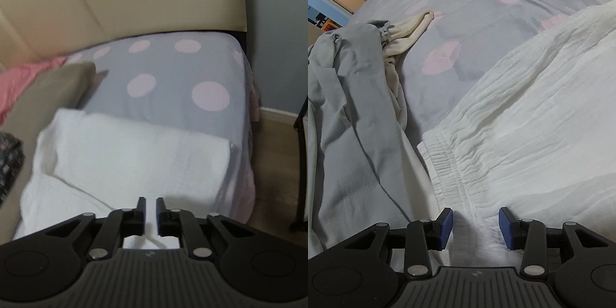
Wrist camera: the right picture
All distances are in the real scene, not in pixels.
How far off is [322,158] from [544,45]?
0.251 meters

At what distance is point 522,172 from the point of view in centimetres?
15.9

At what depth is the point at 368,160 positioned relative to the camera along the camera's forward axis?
177 millimetres

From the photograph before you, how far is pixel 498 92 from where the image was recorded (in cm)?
17.5

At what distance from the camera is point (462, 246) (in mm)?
160

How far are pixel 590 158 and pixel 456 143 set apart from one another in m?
0.118

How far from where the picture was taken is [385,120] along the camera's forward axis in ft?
0.660

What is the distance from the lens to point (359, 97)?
0.659ft

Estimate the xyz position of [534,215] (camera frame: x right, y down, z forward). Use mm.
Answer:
(56, 48, 142)

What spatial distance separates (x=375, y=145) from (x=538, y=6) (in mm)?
287

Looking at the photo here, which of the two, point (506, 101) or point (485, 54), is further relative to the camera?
point (485, 54)

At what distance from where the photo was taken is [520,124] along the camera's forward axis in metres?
0.169

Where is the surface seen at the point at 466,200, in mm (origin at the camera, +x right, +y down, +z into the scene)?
(4, 41, 172)

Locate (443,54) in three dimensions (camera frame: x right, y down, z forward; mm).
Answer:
(-30, -150, 271)

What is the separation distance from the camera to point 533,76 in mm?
170

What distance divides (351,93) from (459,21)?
216mm

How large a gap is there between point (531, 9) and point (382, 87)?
0.236 metres

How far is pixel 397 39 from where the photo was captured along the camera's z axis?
1.044 ft

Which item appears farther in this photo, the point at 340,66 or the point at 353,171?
the point at 340,66

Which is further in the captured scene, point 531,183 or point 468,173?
point 468,173

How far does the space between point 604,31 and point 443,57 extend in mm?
219
